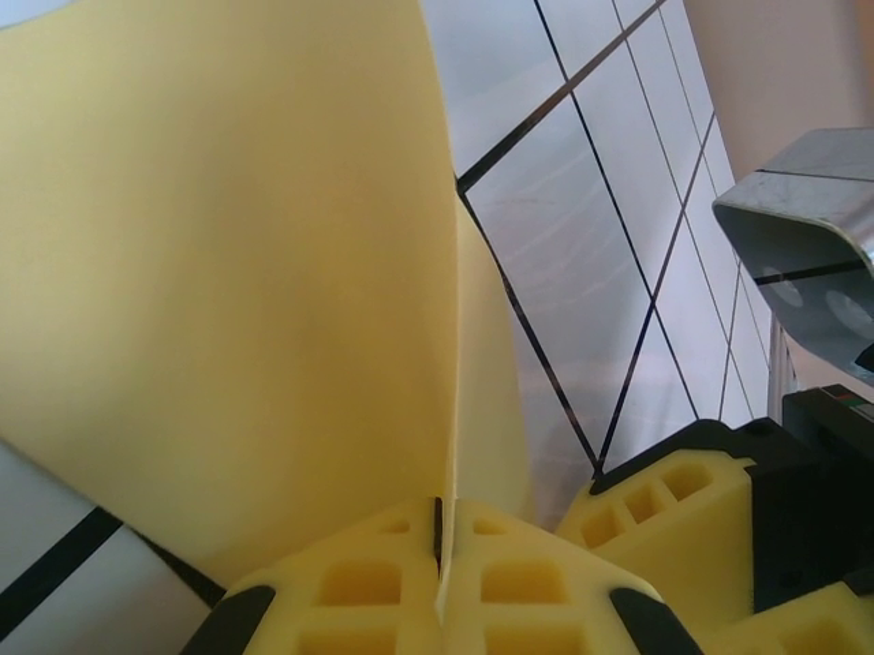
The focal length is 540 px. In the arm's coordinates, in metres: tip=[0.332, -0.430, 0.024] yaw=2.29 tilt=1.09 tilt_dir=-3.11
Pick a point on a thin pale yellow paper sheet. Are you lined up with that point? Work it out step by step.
Thin pale yellow paper sheet: at (232, 274)
Where the gripper would land, going straight down: (390, 524)
Offset right in the picture ≈ -0.038 m
Offset up in the picture ≈ 0.039 m
Picture right, in the arm's axes = (cos(yaw), sin(yaw)) = (cos(2.29), sin(2.29)) = (-0.659, 0.752)
Picture up, in the arm's axes = (-sin(yaw), cos(yaw)) = (-0.752, -0.659)
Move = offset right × picture right + offset up × picture up = -0.038 × (-0.659, 0.752) + 0.039 × (-0.752, -0.659) = (-0.004, -0.054) m
Target = tip + move = (0.332, -0.430) + (-0.004, -0.054) = (0.328, -0.484) m
Distance to move = √((-0.004)² + (-0.054)²) = 0.054 m
Lined up (within 0.02 m)? 0.054 ≥ 0.02, so no
